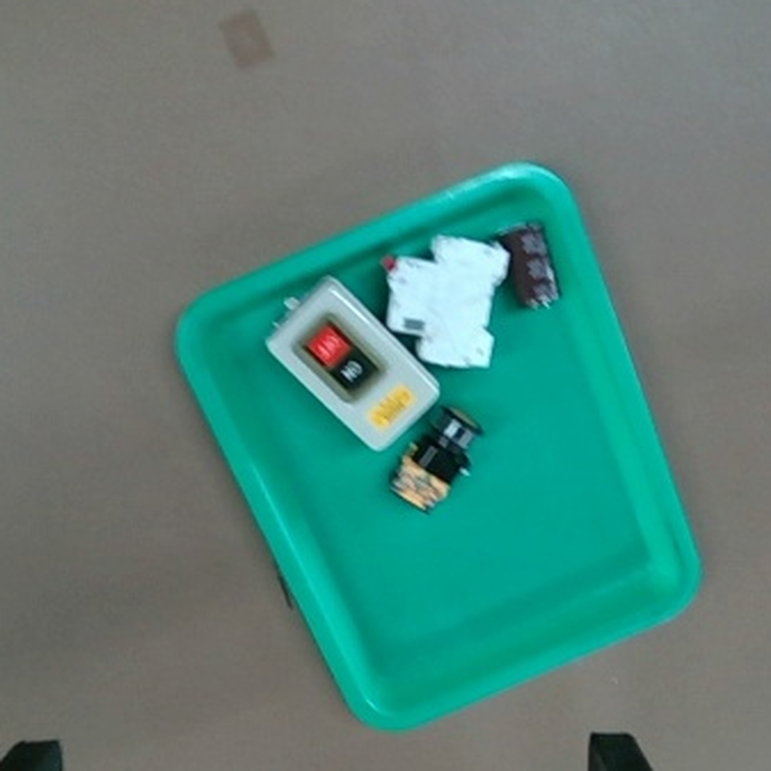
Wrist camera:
Operator: Point to the green tray, then give the depth in cm.
Robot: (x=541, y=591), 63 centimetres
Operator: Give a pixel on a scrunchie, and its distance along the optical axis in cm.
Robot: The camera can't see the scrunchie from here.
